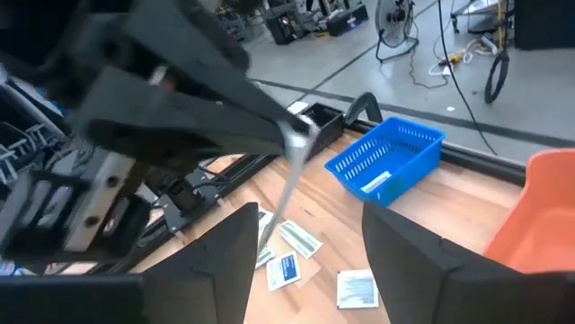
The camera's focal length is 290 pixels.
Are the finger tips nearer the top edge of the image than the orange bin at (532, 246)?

yes

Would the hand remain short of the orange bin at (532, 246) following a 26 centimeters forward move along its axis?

no

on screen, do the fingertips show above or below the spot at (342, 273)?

above

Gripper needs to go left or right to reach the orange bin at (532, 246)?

right

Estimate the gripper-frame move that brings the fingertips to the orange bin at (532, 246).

right: 25.1 centimeters / down: 13.3 centimeters / forward: 15.9 centimeters

